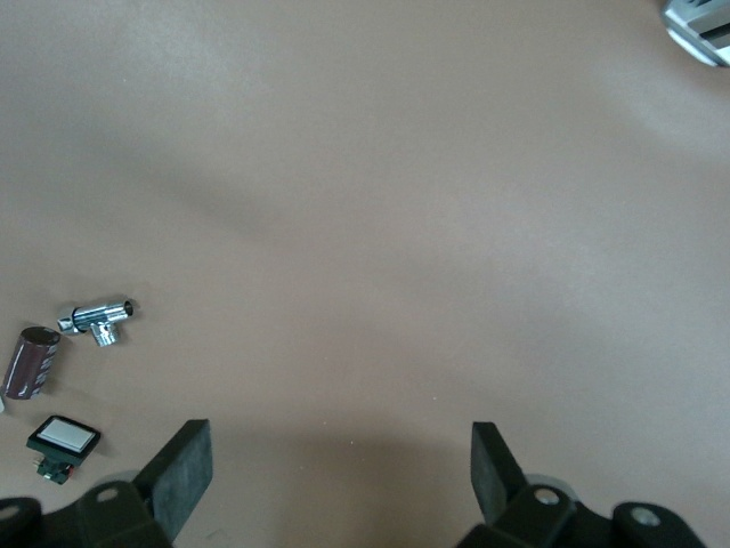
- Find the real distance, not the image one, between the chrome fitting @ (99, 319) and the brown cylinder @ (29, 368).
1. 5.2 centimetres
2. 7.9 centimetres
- 2. 7.9 centimetres
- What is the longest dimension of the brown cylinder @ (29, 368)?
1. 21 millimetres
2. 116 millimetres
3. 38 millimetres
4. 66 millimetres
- 4. 66 millimetres
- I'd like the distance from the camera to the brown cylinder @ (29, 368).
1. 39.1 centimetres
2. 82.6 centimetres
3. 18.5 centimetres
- 1. 39.1 centimetres
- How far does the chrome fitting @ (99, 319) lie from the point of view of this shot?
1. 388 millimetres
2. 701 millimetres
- 1. 388 millimetres
